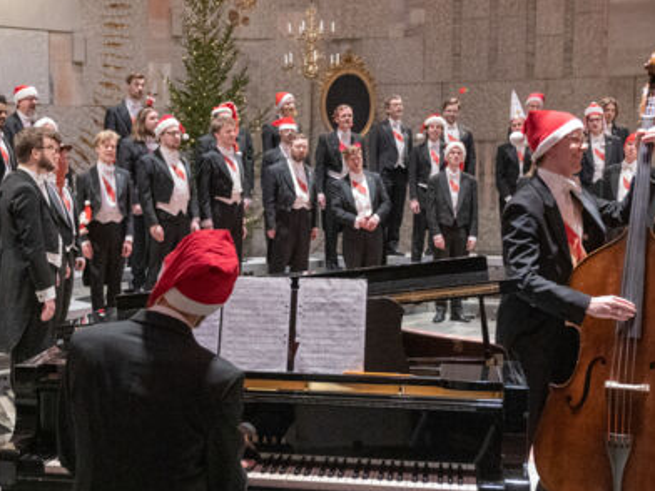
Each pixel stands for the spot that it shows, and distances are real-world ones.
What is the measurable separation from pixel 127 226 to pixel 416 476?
611 cm

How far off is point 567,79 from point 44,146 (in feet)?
33.9

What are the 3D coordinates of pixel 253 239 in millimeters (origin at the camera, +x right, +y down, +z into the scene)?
(-1082, -85, 14262)

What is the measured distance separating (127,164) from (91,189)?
147 cm

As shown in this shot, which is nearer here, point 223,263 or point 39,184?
point 223,263

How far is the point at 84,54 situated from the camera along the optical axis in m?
13.2

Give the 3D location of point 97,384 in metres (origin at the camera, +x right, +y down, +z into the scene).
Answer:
(-0.50, 0.30, 2.09)

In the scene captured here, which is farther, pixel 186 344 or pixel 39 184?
pixel 39 184

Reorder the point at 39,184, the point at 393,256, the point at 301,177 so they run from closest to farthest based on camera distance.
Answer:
the point at 39,184, the point at 301,177, the point at 393,256

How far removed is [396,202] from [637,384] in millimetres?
8122

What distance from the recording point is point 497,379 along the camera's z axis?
299cm

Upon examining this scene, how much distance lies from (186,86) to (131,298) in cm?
961

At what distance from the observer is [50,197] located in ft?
18.1

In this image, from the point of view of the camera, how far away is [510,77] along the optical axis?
1471 centimetres

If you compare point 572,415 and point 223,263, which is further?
point 572,415

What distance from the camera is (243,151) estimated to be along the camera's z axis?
10506mm

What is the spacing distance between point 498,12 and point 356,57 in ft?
7.01

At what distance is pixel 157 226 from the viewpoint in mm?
8794

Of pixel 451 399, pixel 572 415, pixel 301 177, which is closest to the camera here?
pixel 451 399

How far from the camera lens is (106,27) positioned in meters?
13.5

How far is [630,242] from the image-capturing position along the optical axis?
12.0 feet

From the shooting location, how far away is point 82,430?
6.93 ft

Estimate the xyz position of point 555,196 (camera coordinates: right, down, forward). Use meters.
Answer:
(0.89, -0.19, 3.98)
